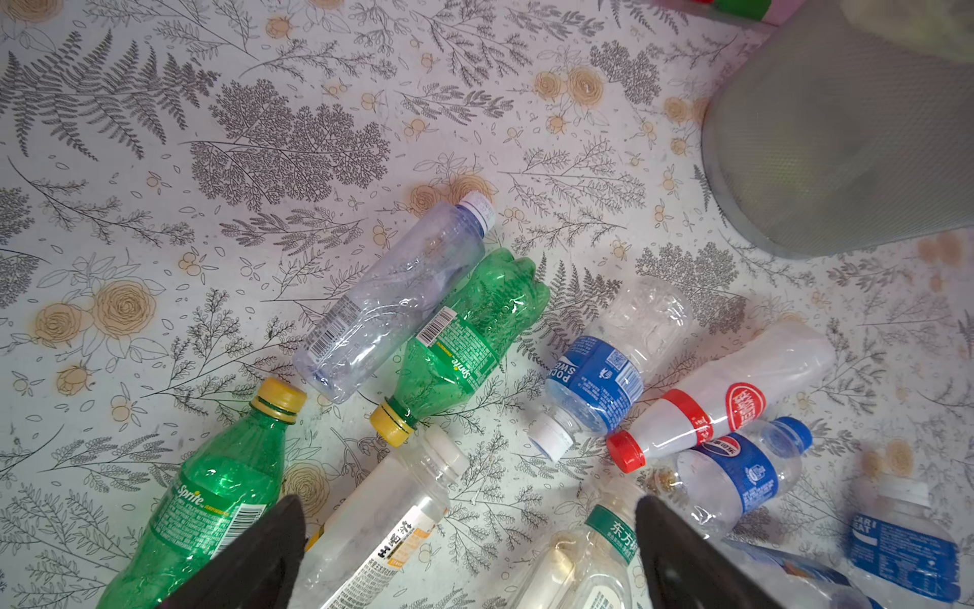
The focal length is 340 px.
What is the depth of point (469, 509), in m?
0.29
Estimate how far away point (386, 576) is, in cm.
22.3
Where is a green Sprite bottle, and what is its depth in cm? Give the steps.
Location: (454, 351)
Endpoints: (382, 435), (532, 261)
Span in pixels = √((532 - 382)² + (435 - 261)²) = 230 px
Real span ≈ 16.0 cm
Distance from the camera = focal length × real span / span in pixels = 340 × 16.0 / 230 = 23.7 cm
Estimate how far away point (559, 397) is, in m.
0.27
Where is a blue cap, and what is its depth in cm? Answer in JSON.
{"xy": [793, 426], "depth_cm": 31.3}
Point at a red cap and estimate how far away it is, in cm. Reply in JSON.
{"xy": [627, 455], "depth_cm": 28.9}
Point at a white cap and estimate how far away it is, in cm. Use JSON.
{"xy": [549, 436], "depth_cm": 25.9}
